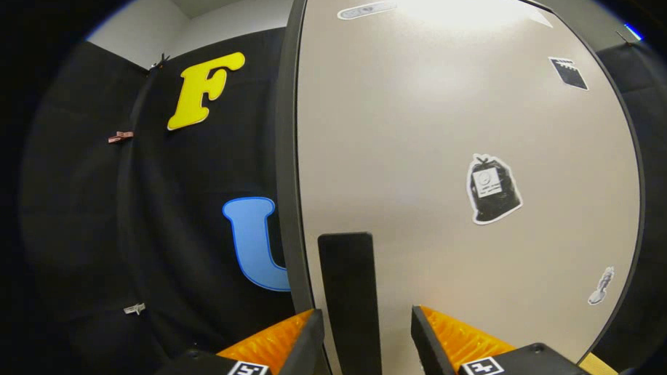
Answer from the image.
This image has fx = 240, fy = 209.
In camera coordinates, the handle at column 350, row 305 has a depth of 14.3 centimetres.
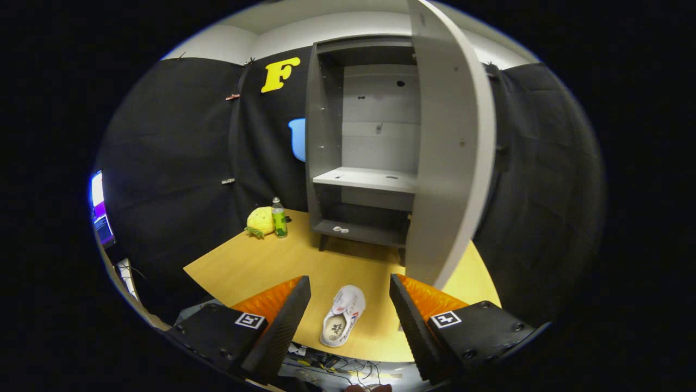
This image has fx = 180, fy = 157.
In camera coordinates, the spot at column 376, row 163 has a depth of 76.5 centimetres.
